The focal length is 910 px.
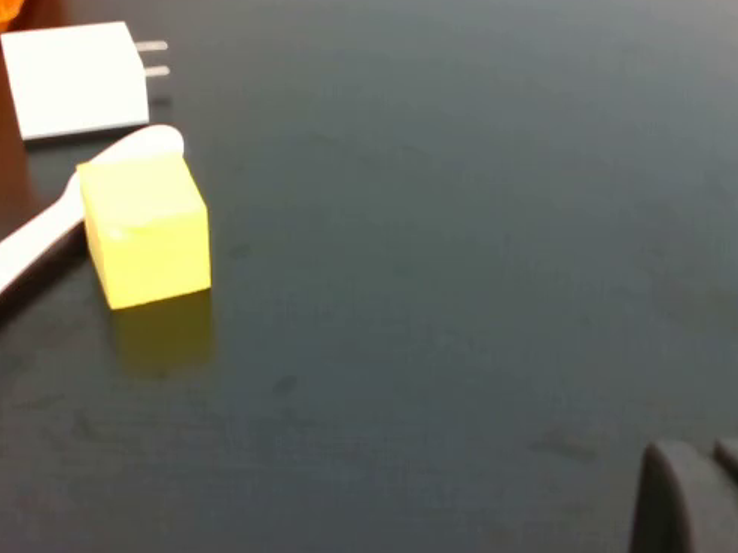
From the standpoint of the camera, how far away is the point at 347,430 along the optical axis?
0.277 m

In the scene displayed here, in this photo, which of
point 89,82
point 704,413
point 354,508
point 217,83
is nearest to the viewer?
point 354,508

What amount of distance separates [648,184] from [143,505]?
248 mm

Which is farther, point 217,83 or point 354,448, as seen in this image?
point 217,83

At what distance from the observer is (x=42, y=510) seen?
0.247 meters

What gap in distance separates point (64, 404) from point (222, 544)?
0.225 feet

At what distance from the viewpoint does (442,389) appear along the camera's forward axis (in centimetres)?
29.3

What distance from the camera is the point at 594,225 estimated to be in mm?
365

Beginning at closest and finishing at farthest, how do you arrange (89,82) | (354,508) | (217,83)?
(354,508)
(89,82)
(217,83)

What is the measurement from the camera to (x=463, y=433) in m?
0.281

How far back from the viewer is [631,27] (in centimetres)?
50.0

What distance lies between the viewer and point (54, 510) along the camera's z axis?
0.247 m

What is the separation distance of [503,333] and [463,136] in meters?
0.122

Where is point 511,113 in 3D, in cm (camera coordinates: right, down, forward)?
(6.6, -7.5, 42.3)

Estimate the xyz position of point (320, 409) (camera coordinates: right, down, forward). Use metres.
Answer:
(-0.015, 0.041, 0.283)

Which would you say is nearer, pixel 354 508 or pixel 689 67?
pixel 354 508

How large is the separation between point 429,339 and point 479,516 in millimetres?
68

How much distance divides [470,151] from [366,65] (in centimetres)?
8.3

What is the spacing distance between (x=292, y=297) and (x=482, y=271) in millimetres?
72

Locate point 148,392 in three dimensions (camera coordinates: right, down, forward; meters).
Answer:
(-0.068, 0.036, 0.281)

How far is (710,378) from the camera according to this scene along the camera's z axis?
1.010 ft

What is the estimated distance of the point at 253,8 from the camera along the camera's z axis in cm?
48.1

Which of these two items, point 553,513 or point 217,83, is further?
point 217,83
